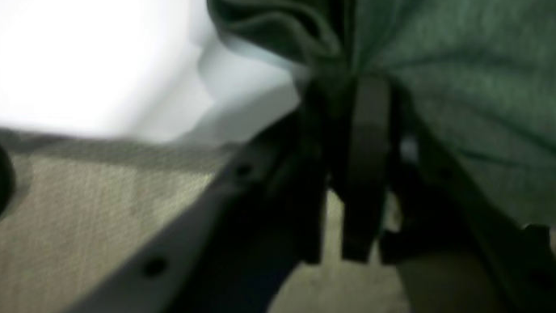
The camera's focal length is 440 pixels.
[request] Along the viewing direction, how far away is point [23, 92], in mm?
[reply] 116 millimeters
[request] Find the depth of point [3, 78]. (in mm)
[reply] 114 millimeters
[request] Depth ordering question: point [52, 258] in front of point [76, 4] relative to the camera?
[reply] no
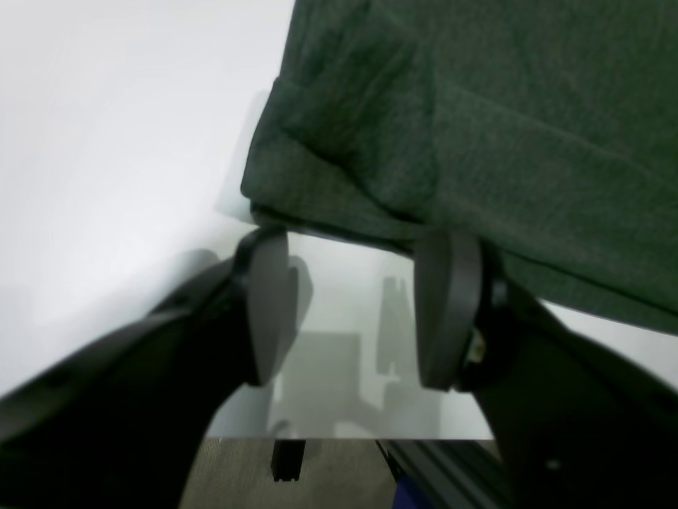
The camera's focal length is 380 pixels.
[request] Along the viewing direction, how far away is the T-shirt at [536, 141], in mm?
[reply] 200 millimeters
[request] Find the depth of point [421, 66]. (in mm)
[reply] 156 millimeters
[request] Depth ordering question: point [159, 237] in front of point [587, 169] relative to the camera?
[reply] yes
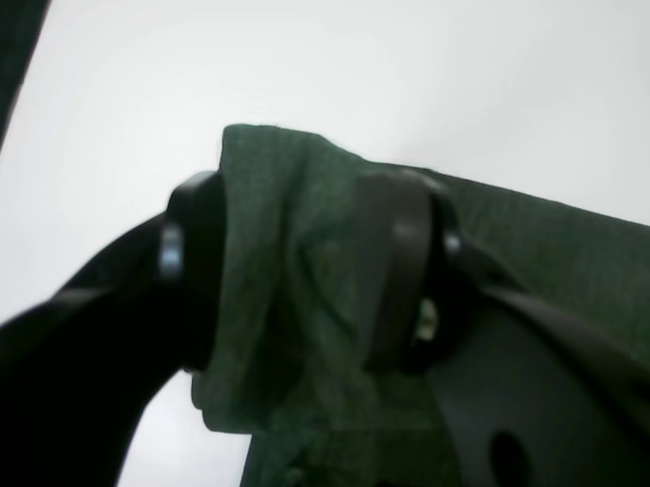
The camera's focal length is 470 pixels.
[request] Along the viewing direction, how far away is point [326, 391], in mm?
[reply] 167 millimeters
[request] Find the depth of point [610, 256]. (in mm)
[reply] 177 millimeters
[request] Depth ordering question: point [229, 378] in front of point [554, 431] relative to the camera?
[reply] no
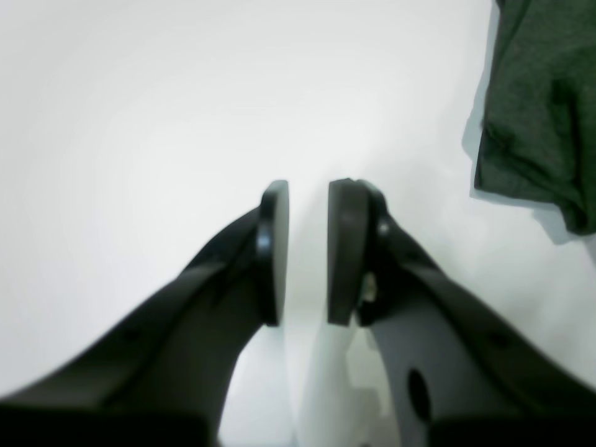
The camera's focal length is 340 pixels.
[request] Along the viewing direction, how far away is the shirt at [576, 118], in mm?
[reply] 168 millimeters
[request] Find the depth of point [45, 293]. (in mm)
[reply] 180 millimeters
